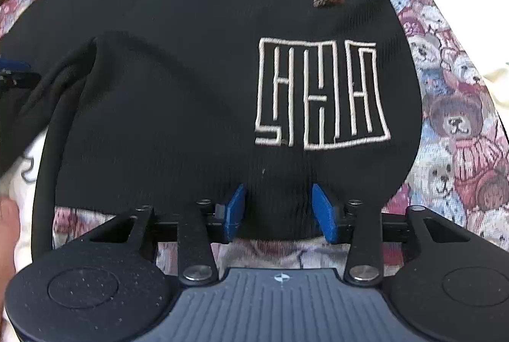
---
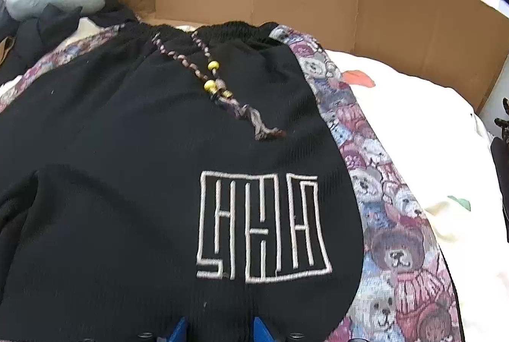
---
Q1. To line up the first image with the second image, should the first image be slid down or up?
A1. down

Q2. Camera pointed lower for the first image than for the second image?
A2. yes

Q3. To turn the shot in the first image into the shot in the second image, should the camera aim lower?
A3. no

